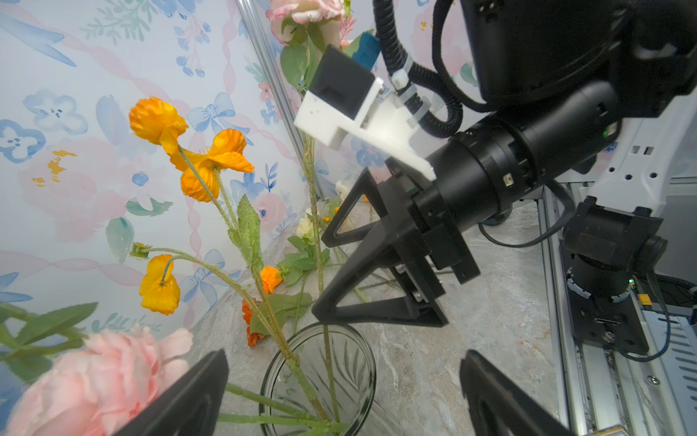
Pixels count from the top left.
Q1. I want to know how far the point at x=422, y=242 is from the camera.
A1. Around 12.8 centimeters.

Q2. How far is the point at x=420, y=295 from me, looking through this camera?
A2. Close to 14.7 centimeters.

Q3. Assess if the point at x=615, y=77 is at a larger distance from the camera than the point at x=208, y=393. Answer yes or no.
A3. Yes

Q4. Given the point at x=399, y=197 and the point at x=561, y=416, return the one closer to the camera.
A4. It's the point at x=399, y=197.

